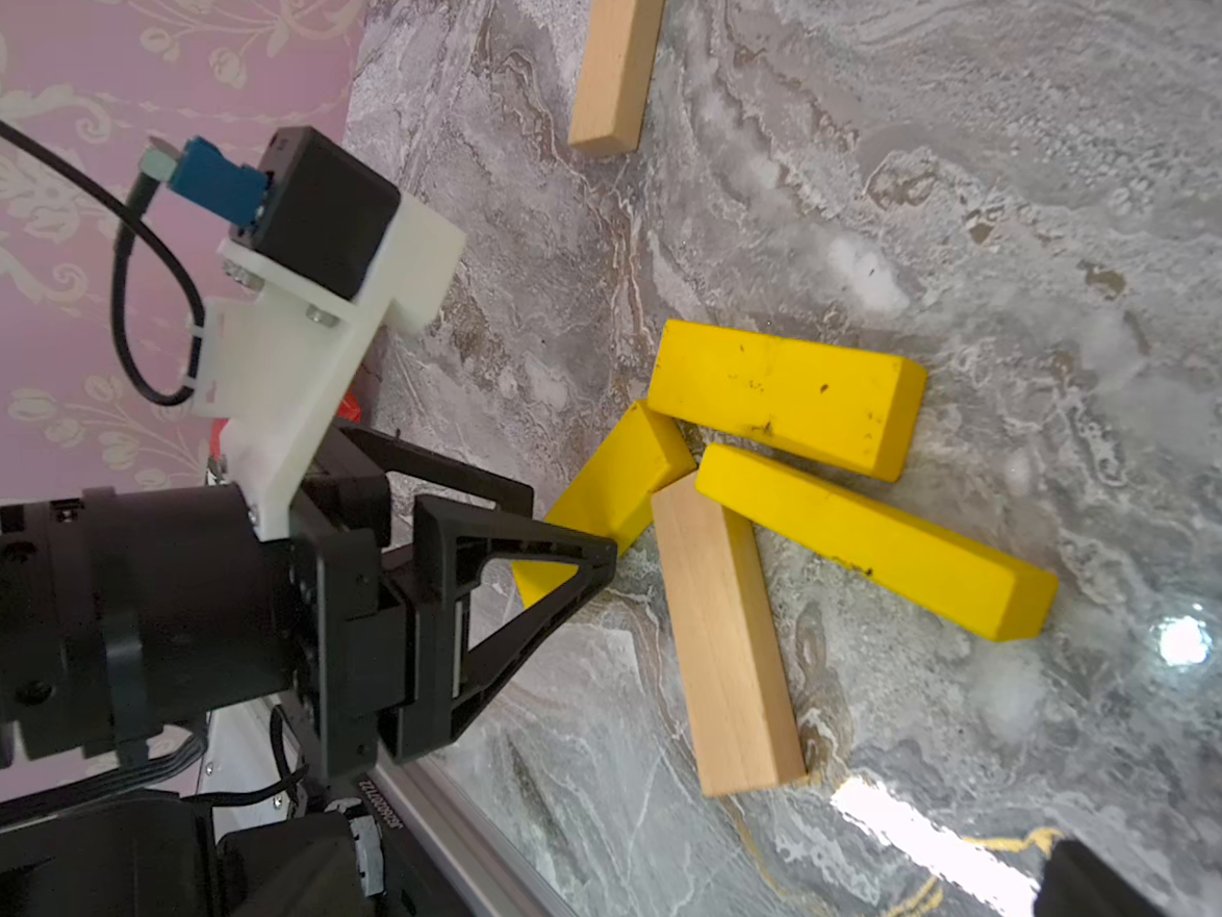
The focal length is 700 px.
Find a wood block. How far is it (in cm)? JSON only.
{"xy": [720, 611], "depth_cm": 21.0}
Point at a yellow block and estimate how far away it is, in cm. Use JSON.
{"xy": [984, 589], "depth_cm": 14.4}
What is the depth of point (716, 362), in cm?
22.1
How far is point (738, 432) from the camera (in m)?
0.212
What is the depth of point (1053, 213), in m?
0.171
